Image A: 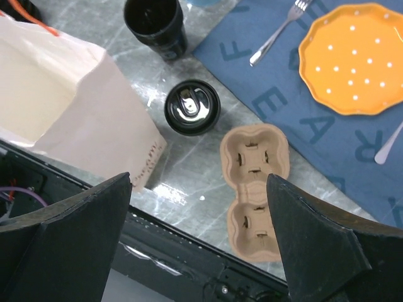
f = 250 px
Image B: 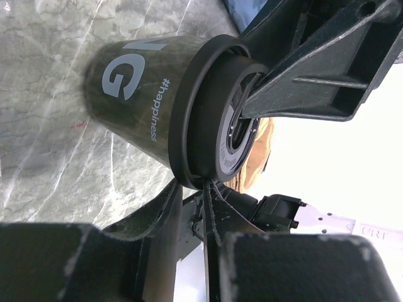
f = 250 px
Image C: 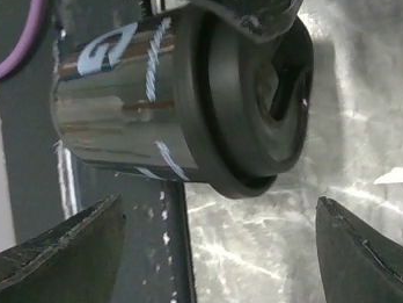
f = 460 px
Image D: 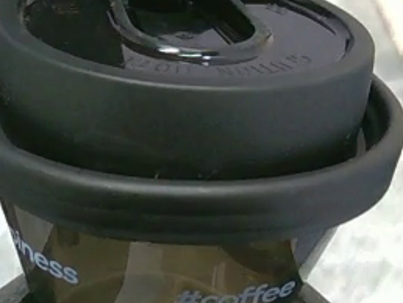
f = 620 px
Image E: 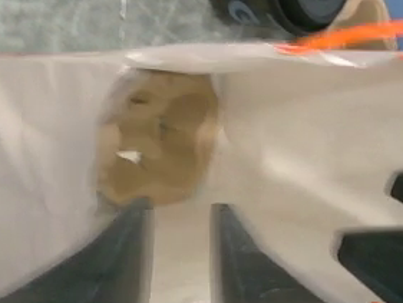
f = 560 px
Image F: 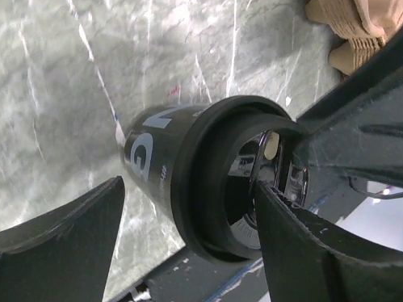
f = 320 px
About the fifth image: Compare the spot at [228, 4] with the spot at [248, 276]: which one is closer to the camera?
the spot at [248, 276]
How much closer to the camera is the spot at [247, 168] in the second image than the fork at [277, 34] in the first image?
0.079 m
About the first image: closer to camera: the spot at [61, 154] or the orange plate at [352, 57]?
the spot at [61, 154]
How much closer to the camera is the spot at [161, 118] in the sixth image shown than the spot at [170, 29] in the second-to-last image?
0.291 m
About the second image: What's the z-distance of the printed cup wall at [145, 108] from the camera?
about 0.126 m
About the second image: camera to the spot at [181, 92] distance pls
about 0.109 m
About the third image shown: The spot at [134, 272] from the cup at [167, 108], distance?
about 0.145 m
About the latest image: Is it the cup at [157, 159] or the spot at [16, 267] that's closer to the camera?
the spot at [16, 267]
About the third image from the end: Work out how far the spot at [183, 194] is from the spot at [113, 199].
about 0.010 m
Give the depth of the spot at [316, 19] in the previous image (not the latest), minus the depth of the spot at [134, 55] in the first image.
-0.076 m
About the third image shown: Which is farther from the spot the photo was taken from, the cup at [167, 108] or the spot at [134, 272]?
the spot at [134, 272]
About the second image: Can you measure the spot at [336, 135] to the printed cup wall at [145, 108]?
about 0.618 m
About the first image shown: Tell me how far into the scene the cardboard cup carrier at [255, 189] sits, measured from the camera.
about 0.386 m
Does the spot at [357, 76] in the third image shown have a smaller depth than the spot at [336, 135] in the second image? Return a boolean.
true
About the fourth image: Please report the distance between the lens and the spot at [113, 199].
about 0.087 m
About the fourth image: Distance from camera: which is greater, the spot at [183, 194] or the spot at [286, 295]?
the spot at [286, 295]
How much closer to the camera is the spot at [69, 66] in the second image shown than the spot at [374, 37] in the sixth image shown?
0.119 m
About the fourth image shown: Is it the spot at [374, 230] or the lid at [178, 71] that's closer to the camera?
the lid at [178, 71]
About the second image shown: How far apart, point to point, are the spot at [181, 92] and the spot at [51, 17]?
about 0.092 m
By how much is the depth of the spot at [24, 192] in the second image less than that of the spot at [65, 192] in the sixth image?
0.048 m
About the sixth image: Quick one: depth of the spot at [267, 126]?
about 0.144 m
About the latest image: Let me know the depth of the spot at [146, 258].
about 0.257 m
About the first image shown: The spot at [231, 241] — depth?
about 0.388 m
